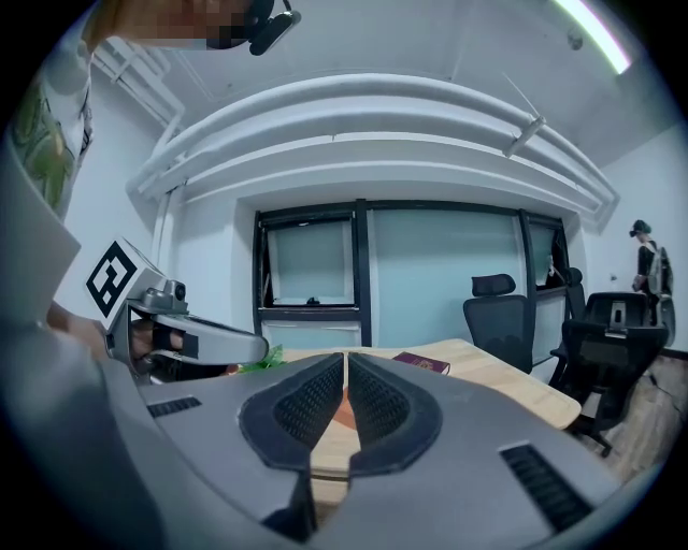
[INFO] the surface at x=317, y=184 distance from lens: 1014 mm
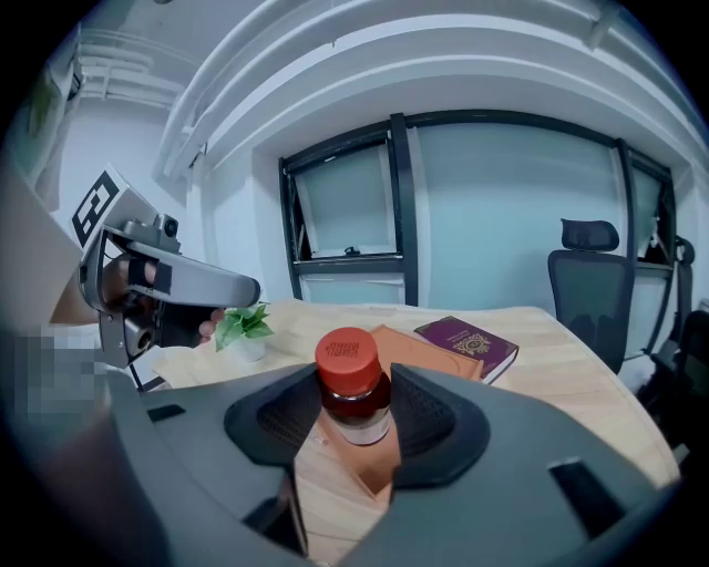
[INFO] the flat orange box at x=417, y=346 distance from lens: 328 mm
